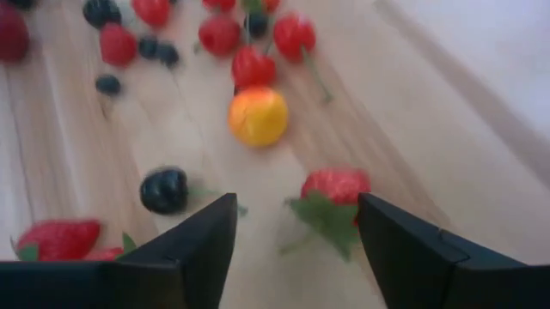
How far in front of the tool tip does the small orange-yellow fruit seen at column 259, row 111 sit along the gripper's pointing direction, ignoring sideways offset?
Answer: 4cm.
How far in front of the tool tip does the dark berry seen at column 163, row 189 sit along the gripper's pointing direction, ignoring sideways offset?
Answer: 3cm.
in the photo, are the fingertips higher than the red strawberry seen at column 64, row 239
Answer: Yes.
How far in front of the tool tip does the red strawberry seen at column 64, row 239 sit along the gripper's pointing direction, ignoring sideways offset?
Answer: 2cm.
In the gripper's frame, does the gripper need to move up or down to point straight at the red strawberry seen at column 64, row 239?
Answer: Down.
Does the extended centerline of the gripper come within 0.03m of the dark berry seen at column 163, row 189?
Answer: No.
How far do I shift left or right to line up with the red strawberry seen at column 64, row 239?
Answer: Left: 12cm.
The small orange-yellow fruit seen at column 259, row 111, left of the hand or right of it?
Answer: Left.
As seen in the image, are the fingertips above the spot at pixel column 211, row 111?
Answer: No.
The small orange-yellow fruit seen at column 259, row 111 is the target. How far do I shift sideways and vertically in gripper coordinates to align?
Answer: Left: 2cm / up: 3cm.
